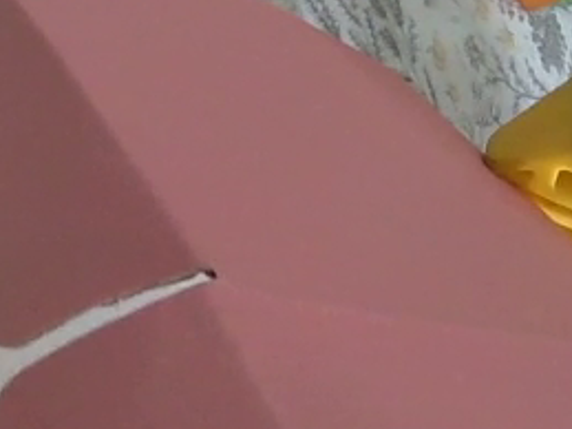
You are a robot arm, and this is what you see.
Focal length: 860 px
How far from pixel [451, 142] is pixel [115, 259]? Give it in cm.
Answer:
Roughly 17.2 cm
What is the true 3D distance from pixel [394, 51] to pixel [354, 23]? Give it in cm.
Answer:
Roughly 3.0 cm
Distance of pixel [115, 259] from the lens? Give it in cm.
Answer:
Roughly 9.7 cm
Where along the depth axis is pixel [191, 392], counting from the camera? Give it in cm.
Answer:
Roughly 8.4 cm
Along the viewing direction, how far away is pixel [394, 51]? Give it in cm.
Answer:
Roughly 36.4 cm
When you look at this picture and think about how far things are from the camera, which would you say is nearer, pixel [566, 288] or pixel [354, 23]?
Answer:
Pixel [566, 288]
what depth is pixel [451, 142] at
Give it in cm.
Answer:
Roughly 25.4 cm
